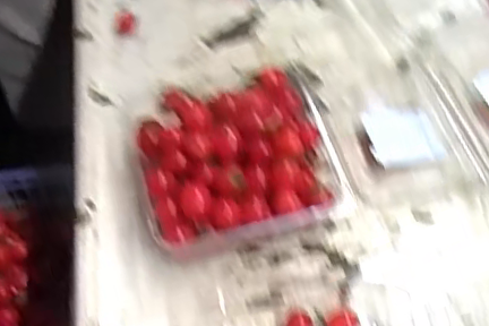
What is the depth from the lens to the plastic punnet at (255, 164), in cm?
60.6
